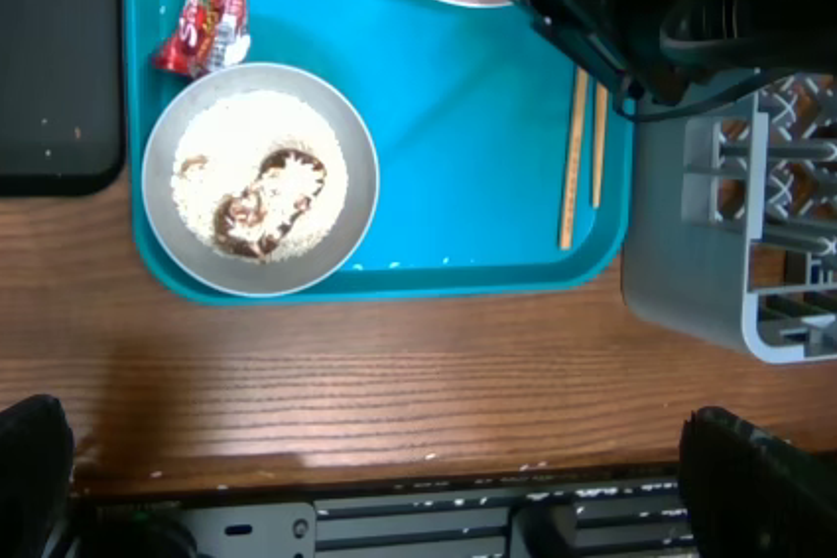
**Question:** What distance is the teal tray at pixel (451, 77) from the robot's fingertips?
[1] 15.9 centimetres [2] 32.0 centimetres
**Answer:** 2

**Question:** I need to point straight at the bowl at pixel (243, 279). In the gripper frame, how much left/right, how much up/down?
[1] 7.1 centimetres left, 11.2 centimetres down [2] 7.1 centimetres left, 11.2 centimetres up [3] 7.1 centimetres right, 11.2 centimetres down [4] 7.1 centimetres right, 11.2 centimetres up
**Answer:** 1

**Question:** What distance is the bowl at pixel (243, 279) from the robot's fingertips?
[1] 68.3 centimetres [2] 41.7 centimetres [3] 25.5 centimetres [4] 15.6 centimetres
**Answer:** 3

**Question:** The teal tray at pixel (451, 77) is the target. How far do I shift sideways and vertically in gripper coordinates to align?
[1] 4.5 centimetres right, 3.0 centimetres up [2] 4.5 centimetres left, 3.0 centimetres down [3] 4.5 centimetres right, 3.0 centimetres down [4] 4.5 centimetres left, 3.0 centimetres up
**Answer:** 3

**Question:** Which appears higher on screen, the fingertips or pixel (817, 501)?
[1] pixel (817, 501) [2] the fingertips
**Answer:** 2

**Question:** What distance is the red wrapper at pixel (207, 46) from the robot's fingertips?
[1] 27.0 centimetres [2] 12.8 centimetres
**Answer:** 1

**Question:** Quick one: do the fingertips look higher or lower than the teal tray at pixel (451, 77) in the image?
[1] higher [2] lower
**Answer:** 2

